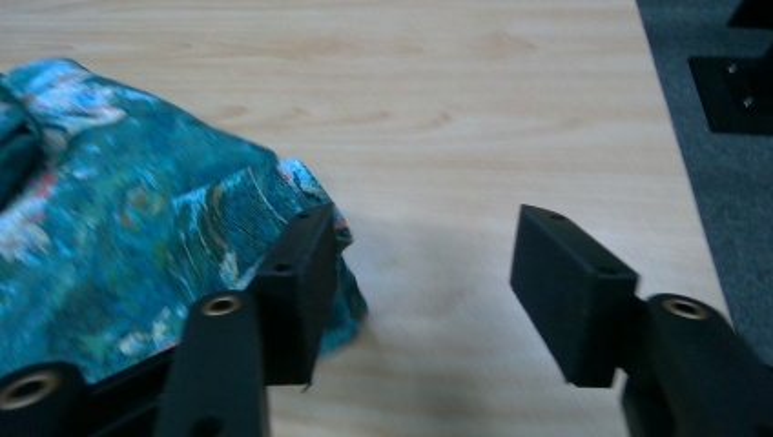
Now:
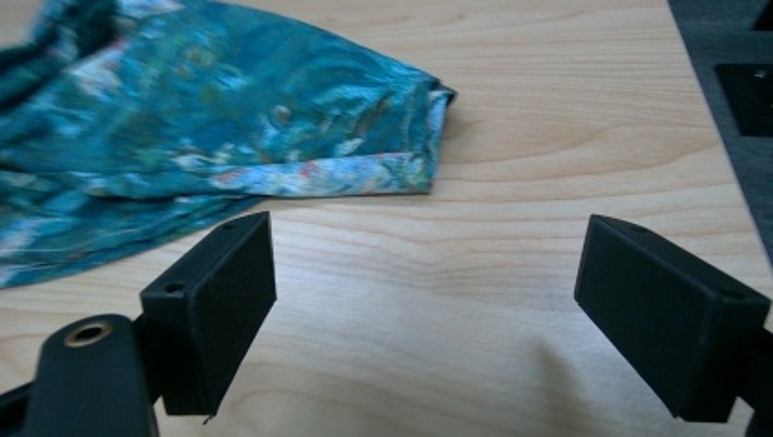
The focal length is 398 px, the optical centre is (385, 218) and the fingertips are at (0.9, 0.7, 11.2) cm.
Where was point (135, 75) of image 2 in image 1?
[67, 227]
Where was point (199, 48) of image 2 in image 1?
[144, 189]
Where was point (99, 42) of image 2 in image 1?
[15, 188]
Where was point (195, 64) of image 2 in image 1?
[142, 211]
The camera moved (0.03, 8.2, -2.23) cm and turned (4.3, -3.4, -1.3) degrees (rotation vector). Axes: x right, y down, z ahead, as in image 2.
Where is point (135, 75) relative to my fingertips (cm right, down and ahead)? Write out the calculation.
Match in image 1: (67, 227)
Lens distortion: small
With the camera's turn undone = (67, 227) rotated by (-4.3, 3.4, 1.3) degrees = (102, 249)
Shift in y = 249 - 75 = 174 px
Pixels from centre = 249 - 218 = 31 px
Depth = (focal length * move down - pixels from centre * move ahead) / shift = (398 * 8.2 - 31 * (-2.23)) / 174 = (3263.6 - (-69.13)) / 174 = 3332.73 / 174 = 19.2 cm
Right of the camera = (x - centre x) * depth / focal length = (135 - 385) * 19.2 / 398 = -12.1 cm
Down from the camera = (y - centre y) * depth / focal length = (75 - 218) * 19.2 / 398 = -6.9 cm
Offset = (right, down, depth) - fingertips = (-12.1, -6.9, 19.2) - (0.9, 0.7, 11.2) = (-13.0, -7.6, 8.0) cm
Is that point where the fingertips would close? no
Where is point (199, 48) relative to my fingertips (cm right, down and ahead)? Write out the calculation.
Match in image 1: (144, 189)
Lens distortion: small
With the camera's turn undone = (144, 189) rotated by (-4.3, 3.4, 1.3) degrees = (176, 214)
Shift in y = 214 - 48 = 166 px
Pixels from centre = 214 - 218 = -4 px
Depth = (focal length * move down - pixels from centre * move ahead) / shift = (398 * 8.2 - (-4) * (-2.23)) / 166 = (3263.6 - 8.92) / 166 = 3254.68 / 166 = 19.6 cm
Right of the camera ≈ -9.3 cm
Down from the camera ≈ -8.5 cm
Offset = (right, down, depth) - fingertips = (-9.3, -8.5, 19.6) - (0.9, 0.7, 11.2) = (-10.2, -9.2, 8.4) cm
Is that point where the fingertips would close? no
